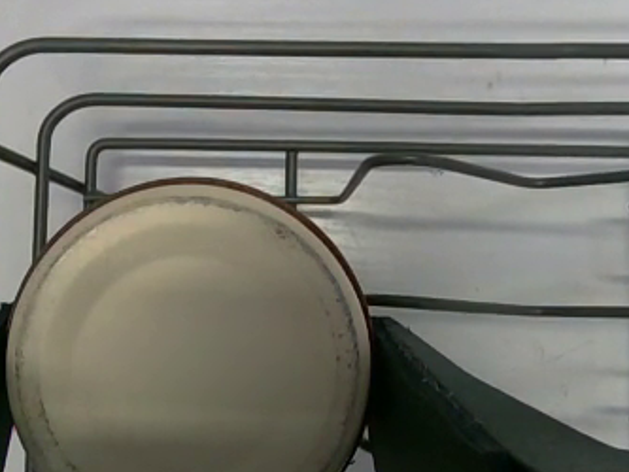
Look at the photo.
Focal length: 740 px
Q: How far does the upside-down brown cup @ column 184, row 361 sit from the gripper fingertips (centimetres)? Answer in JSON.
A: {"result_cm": 3}
